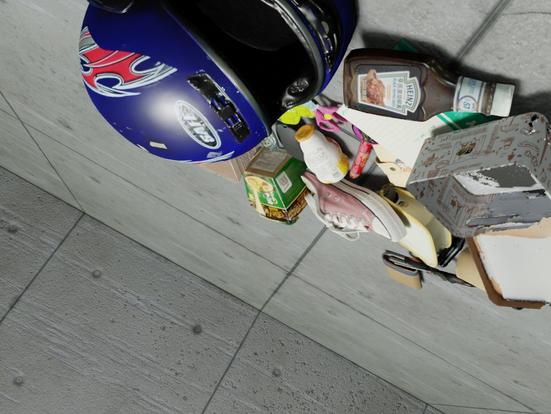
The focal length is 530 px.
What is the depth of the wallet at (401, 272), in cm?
121.6
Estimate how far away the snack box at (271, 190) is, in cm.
100.8
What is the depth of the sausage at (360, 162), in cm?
87.3
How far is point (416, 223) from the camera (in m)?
0.917
